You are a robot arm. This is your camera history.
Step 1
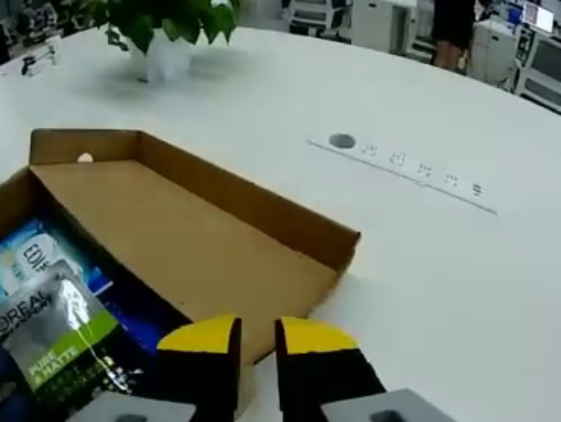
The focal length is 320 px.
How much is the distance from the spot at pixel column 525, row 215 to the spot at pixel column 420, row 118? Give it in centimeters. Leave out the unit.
27.0
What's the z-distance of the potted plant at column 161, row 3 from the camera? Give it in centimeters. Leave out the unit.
49.0
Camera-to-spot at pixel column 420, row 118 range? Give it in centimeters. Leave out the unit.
53.4
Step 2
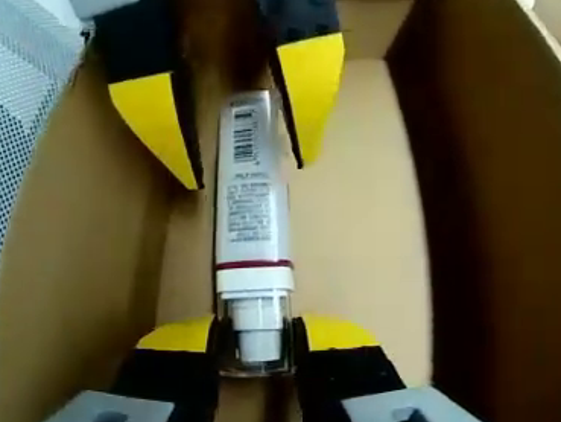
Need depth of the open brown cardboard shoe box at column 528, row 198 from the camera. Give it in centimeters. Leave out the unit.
8.4
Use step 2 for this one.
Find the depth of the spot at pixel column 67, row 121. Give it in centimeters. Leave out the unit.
7.9
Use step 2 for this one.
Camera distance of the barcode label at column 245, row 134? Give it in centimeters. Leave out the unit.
13.9
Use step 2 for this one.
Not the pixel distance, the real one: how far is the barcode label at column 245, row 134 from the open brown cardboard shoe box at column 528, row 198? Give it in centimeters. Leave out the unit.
11.8
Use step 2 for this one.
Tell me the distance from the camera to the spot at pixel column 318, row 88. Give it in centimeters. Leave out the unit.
9.2
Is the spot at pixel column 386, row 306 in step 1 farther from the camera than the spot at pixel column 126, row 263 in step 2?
Yes.
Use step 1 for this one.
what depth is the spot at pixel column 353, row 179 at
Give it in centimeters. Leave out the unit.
39.8
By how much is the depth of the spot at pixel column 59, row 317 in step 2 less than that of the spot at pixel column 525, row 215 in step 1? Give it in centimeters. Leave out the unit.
27.3
